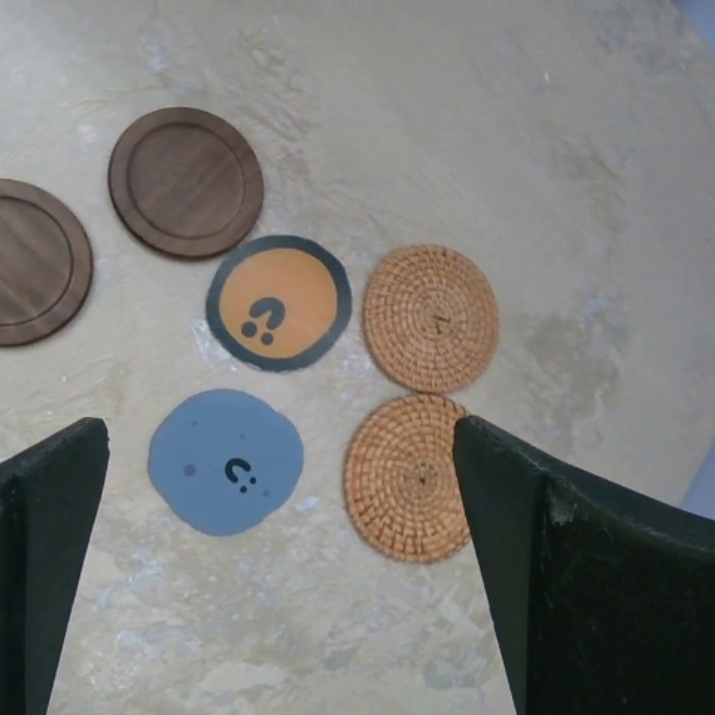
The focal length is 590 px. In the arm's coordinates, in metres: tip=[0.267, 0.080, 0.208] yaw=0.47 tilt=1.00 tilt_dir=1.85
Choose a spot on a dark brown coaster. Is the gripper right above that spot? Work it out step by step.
Dark brown coaster: at (0, 253)
Going straight down, the gripper lands at: (184, 420)
Error right in the picture: about -0.100 m
Error up in the picture: about 0.088 m
Picture right, in the arm's axes = (cos(yaw), sin(yaw)) = (cos(0.47), sin(0.47)) = (0.892, 0.453)
Picture up, in the arm's axes = (-sin(yaw), cos(yaw)) = (-0.453, 0.892)
Move = error right * picture right + error up * picture up = -0.100 * (0.892, 0.453) + 0.088 * (-0.453, 0.892) = (-0.129, 0.033) m
New position = tip + move = (0.267, 0.080) + (-0.129, 0.033) = (0.138, 0.113) m
Length of the move = sqrt((-0.129)^2 + 0.033^2) = 0.133 m
Lined up (within 0.02 m)? 0.133 >= 0.02, so no
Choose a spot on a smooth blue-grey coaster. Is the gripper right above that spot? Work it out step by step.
Smooth blue-grey coaster: at (225, 455)
Going straight down, the gripper lands at: (184, 420)
Error right in the picture: about 0.023 m
Error up in the picture: about -0.021 m
Picture right, in the arm's axes = (cos(yaw), sin(yaw)) = (cos(0.47), sin(0.47)) = (0.892, 0.453)
Picture up, in the arm's axes = (-sin(yaw), cos(yaw)) = (-0.453, 0.892)
Move = error right * picture right + error up * picture up = 0.023 * (0.892, 0.453) + (-0.021) * (-0.453, 0.892) = (0.030, -0.008) m
New position = tip + move = (0.267, 0.080) + (0.030, -0.008) = (0.297, 0.072) m
Length of the move = sqrt(0.030^2 + (-0.008)^2) = 0.031 m
Lined up (within 0.02 m)? 0.031 >= 0.02, so no
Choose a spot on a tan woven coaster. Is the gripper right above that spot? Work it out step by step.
Tan woven coaster: at (401, 490)
Going straight down, the gripper lands at: (184, 420)
Error right in the picture: about 0.135 m
Error up in the picture: about -0.045 m
Picture right, in the arm's axes = (cos(yaw), sin(yaw)) = (cos(0.47), sin(0.47)) = (0.892, 0.453)
Picture up, in the arm's axes = (-sin(yaw), cos(yaw)) = (-0.453, 0.892)
Move = error right * picture right + error up * picture up = 0.135 * (0.892, 0.453) + (-0.045) * (-0.453, 0.892) = (0.141, 0.021) m
New position = tip + move = (0.267, 0.080) + (0.141, 0.021) = (0.408, 0.101) m
Length of the move = sqrt(0.141^2 + 0.021^2) = 0.143 m
Lined up (within 0.02 m)? 0.143 >= 0.02, so no
